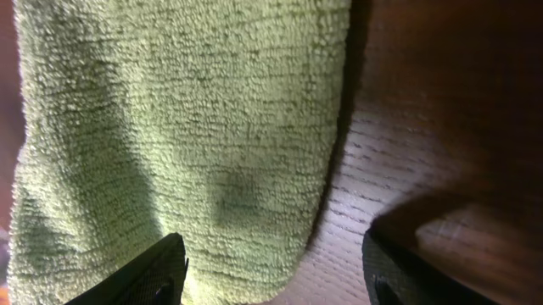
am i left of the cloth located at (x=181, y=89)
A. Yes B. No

B.

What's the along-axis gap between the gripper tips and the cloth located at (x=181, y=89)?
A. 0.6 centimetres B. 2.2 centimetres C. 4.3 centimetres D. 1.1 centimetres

B.

